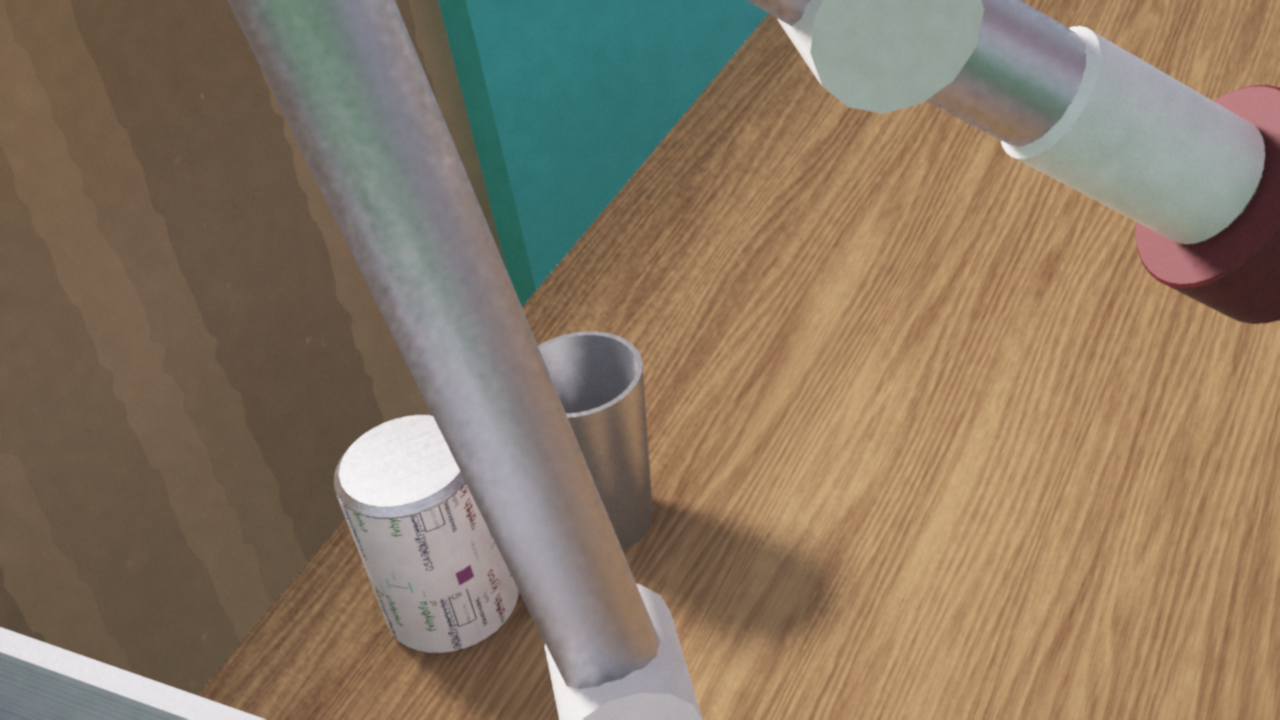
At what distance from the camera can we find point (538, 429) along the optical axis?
46.9cm

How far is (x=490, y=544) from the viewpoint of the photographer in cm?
75.6

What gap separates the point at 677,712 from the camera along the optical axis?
1.798 feet

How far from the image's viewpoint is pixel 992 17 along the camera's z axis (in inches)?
17.43

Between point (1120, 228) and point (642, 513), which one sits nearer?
point (642, 513)

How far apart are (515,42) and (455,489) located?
0.776m

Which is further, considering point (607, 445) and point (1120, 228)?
point (1120, 228)

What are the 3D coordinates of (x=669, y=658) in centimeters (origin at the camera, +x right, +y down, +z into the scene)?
(1.1, 11.3, 55.9)

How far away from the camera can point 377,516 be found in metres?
0.714

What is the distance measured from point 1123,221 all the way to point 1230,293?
1.687 feet

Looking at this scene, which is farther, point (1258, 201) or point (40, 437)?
point (40, 437)

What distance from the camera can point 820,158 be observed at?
3.621 feet

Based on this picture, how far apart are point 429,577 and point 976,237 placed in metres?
0.463

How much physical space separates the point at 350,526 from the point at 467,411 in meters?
0.306

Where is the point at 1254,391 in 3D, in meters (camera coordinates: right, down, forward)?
(0.351, 0.018, 0.841)

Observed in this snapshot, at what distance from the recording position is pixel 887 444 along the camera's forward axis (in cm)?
85.3

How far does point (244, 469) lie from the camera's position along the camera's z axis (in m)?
1.212
